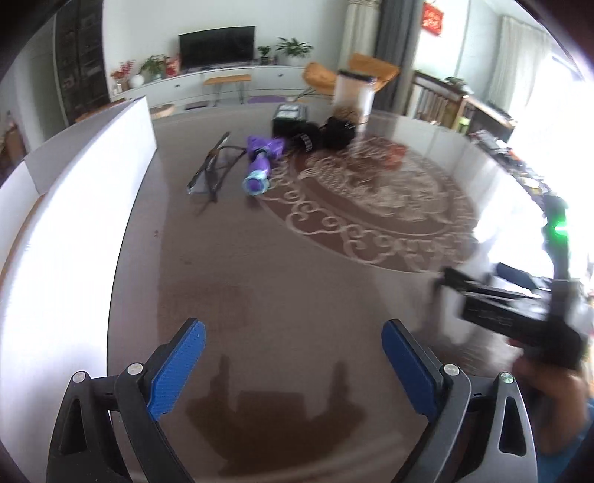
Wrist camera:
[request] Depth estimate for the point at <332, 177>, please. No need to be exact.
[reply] 27 cm
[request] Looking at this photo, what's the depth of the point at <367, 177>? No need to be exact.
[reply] 28 cm
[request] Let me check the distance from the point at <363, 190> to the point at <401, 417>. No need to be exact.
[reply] 24 cm
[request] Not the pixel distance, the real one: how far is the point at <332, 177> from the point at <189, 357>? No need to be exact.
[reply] 26 cm
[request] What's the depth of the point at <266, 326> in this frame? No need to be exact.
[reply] 15 cm
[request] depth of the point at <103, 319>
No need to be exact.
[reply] 13 cm
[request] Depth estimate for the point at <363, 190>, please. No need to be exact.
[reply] 26 cm
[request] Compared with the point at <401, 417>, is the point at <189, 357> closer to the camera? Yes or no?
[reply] yes
